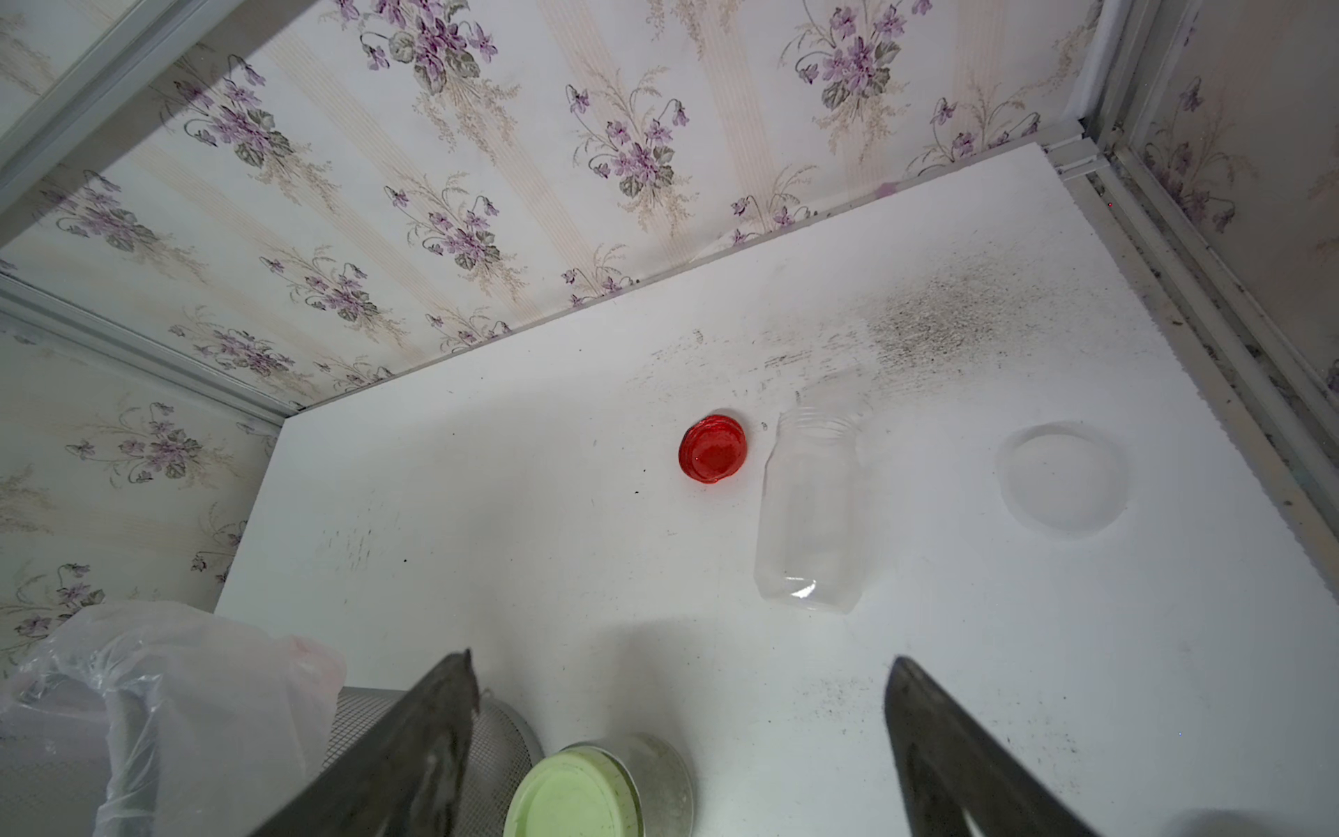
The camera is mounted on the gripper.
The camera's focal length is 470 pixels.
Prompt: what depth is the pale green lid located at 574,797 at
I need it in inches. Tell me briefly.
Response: 10.6 in or so.

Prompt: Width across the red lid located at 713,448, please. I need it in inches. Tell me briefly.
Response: Looks like 2.6 in.

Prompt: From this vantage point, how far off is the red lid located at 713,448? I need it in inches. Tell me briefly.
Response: Estimated at 17.3 in.

